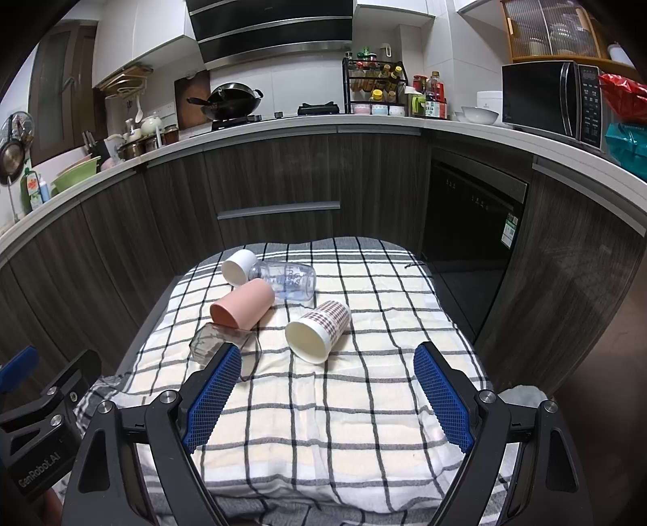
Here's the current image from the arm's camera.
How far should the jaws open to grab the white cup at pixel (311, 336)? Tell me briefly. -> About 6.0 centimetres across.
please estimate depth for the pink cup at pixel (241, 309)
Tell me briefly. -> Estimated at 37.6 centimetres.
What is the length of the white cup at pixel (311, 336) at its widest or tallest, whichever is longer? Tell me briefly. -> Maybe 10.0 centimetres.
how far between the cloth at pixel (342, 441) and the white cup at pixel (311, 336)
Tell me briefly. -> My estimate is 14.6 centimetres.
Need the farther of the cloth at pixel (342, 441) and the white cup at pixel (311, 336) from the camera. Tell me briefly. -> The white cup is more distant.
